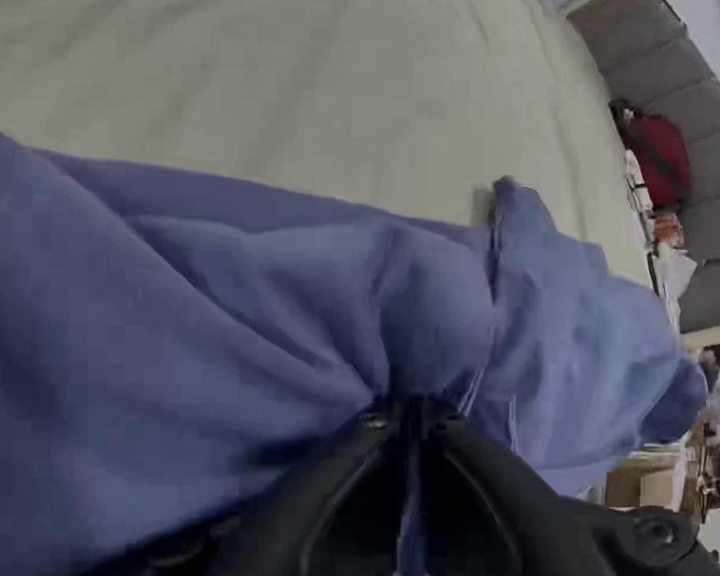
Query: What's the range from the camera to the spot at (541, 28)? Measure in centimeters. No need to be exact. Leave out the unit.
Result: 40
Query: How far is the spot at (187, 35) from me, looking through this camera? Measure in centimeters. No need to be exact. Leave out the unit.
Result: 9
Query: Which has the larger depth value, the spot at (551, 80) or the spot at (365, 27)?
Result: spot at (551, 80)
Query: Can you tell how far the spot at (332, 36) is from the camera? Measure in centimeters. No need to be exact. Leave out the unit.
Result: 13
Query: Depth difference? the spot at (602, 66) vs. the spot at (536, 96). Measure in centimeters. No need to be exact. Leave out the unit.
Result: 41
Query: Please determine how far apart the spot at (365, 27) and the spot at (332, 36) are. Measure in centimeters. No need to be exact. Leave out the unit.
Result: 3
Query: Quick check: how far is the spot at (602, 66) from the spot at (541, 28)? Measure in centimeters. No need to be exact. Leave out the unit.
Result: 55
